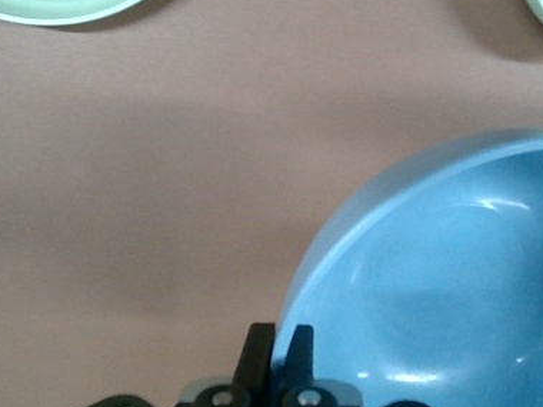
I'd like the distance from the camera to the bowl at column 539, row 304. Report lengths in mm. Format: JSON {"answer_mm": 187}
Would point column 70, row 374 be more than 690 millimetres from the camera in this shot? Format: JSON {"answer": false}
